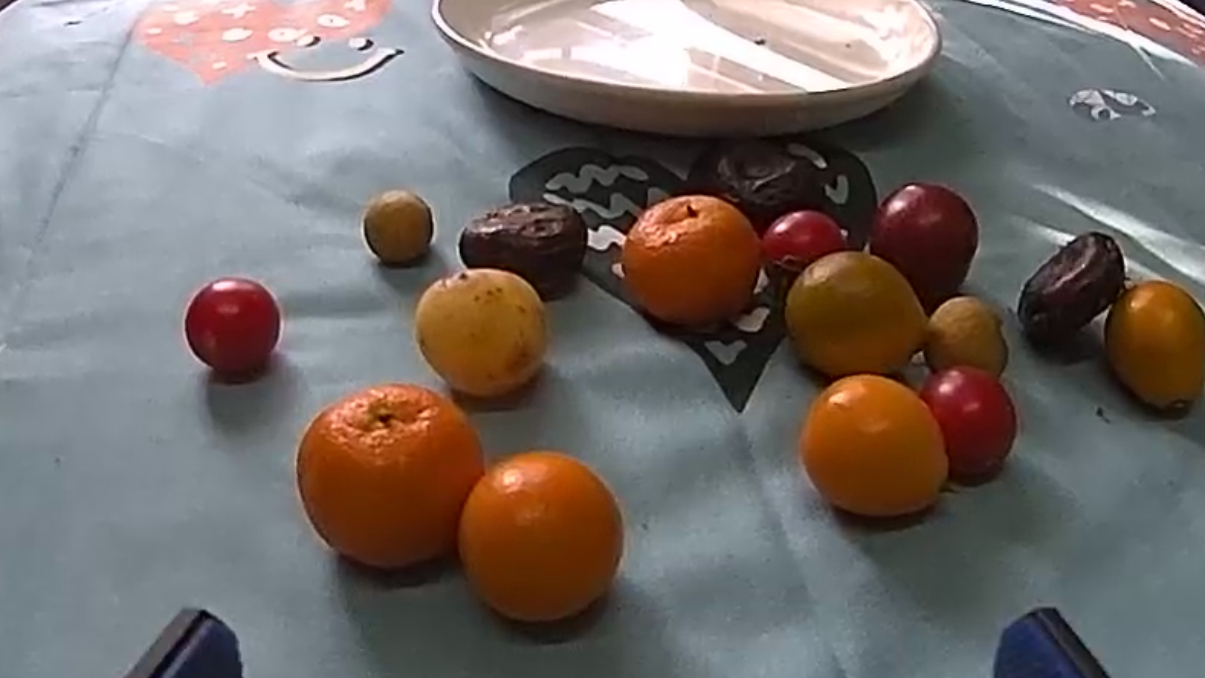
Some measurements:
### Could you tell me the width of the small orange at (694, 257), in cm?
about 4 cm

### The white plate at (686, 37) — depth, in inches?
about 19 in

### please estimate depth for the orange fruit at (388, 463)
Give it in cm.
about 21 cm

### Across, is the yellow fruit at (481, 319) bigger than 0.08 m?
no

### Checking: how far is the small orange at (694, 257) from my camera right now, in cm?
about 29 cm

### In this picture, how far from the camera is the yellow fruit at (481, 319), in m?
about 0.26 m

